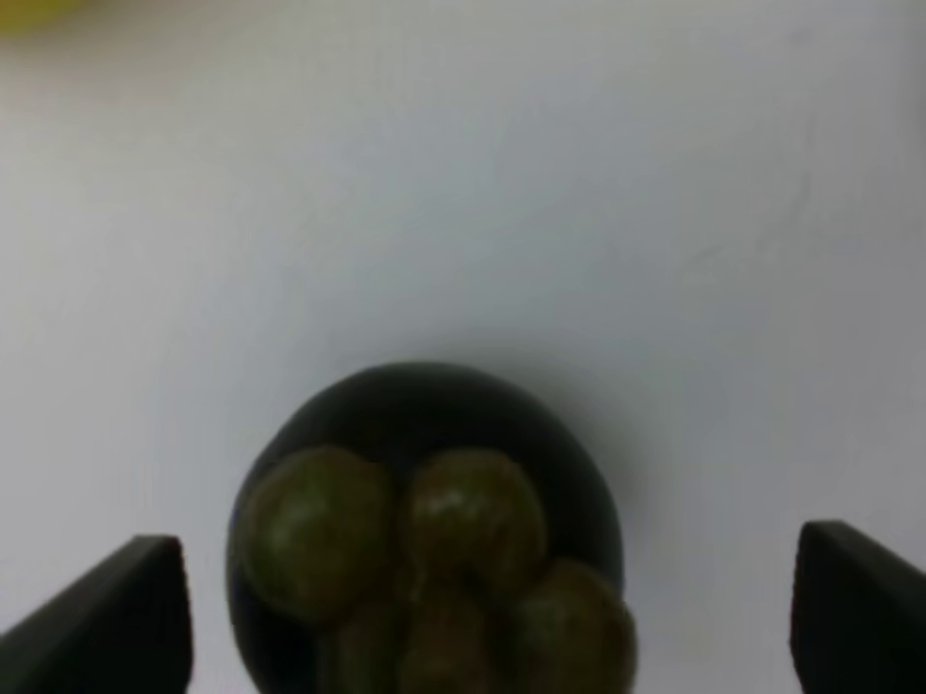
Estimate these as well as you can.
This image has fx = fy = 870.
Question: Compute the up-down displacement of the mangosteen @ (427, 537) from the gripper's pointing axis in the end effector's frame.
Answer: 0.6 centimeters up

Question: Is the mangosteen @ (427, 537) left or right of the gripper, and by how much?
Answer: 0.9 centimeters left

